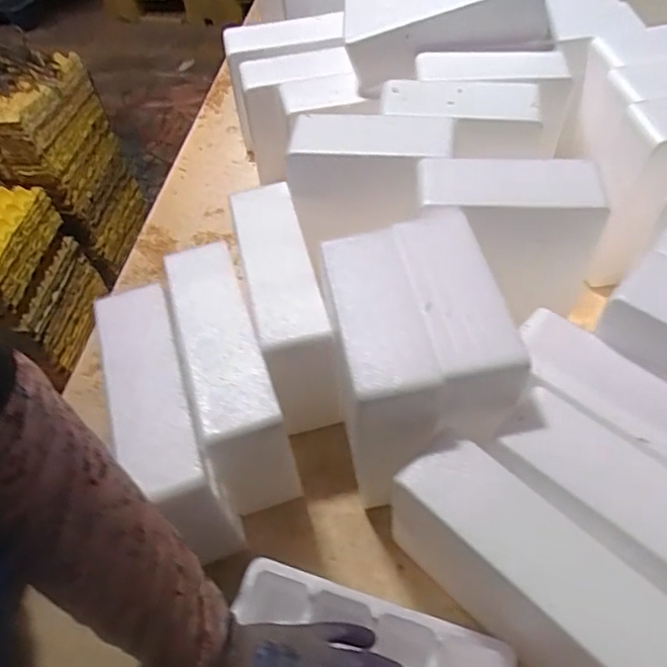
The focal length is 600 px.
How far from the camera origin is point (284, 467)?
2.002 feet

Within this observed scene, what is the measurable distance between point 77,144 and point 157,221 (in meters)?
0.925

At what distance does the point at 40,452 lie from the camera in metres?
0.341

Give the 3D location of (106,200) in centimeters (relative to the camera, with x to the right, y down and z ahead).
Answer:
(-71.0, -41.6, 186.3)

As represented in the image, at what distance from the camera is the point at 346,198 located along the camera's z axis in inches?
28.02

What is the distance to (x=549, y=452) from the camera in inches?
21.05

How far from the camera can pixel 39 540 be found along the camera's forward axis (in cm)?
37.1

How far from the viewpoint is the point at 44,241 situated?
1.609m

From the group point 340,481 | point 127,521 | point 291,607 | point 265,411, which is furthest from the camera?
point 340,481

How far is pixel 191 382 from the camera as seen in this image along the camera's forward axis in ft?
1.795

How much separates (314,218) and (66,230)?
1.201 metres

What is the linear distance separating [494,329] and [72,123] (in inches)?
62.57

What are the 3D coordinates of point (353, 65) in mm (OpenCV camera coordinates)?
(28, -379, 842)

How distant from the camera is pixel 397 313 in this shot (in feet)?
1.660

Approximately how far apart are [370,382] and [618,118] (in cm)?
44.8

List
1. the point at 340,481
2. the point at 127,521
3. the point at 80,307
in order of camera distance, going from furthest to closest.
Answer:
the point at 80,307, the point at 340,481, the point at 127,521

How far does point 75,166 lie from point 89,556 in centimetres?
154.2

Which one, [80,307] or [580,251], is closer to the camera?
[580,251]

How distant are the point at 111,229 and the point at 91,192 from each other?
15.2 centimetres

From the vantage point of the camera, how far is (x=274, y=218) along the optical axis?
691 mm

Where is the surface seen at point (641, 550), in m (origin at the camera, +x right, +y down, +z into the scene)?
(0.223, 0.157, 0.432)

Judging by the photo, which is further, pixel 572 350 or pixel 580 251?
pixel 580 251
